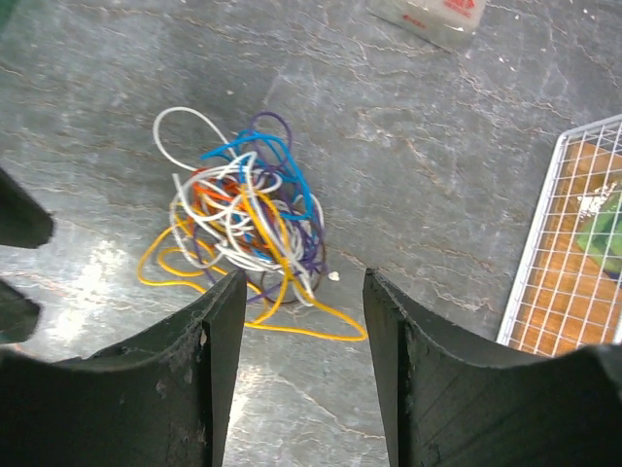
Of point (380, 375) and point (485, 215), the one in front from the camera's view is point (380, 375).
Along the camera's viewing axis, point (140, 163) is 23.2 cm out.
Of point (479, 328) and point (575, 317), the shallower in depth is point (575, 317).
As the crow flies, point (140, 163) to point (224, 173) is 6.8 cm.
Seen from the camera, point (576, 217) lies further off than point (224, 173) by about 3.9 cm.
